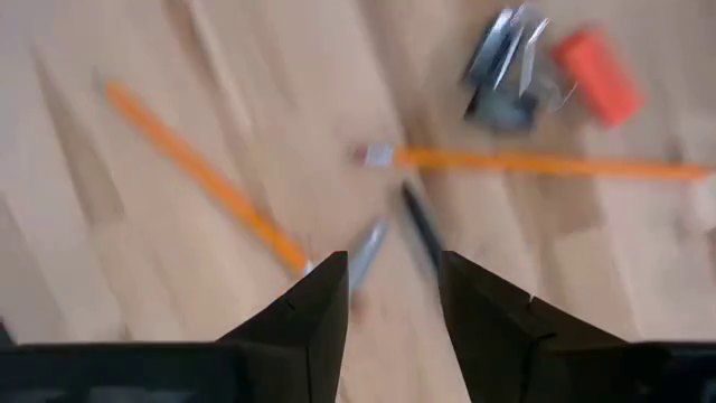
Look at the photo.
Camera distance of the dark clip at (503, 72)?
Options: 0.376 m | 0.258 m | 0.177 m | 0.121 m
0.177 m
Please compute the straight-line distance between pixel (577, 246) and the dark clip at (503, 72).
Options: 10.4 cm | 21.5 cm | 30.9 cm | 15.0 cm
10.4 cm
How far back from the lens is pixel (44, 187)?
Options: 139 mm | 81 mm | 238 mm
238 mm
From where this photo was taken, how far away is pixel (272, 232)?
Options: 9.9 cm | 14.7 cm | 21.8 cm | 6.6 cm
21.8 cm
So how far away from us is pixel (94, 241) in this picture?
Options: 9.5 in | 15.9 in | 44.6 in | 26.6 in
9.5 in
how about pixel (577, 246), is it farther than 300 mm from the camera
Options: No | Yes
No
